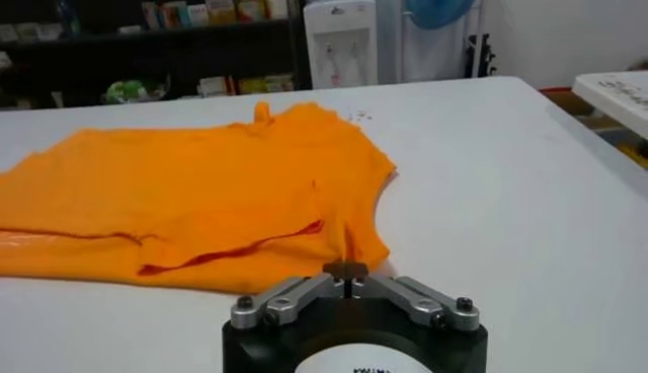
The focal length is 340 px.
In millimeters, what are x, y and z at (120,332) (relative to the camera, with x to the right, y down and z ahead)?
(-145, 100, 233)

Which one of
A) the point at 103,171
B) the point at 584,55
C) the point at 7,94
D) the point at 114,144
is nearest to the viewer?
the point at 103,171

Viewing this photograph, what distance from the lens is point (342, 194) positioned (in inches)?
13.16

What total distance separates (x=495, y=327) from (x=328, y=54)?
4.569 ft

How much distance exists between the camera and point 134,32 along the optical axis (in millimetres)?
1616

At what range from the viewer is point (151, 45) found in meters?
1.82

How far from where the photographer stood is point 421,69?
1.75 meters

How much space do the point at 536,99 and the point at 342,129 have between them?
0.30m

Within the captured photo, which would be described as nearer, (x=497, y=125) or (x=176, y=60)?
(x=497, y=125)

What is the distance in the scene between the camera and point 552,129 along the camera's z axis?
0.42m

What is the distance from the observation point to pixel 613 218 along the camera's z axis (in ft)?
0.90

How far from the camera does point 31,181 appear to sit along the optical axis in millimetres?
432

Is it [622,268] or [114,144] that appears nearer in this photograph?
[622,268]

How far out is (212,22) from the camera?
1646 millimetres

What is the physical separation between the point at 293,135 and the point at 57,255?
293 millimetres

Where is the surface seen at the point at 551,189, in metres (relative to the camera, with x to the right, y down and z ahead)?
(0.213, -0.001, 0.317)

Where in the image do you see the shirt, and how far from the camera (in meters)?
(204, 192), 0.375 meters

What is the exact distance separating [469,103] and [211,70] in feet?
5.52
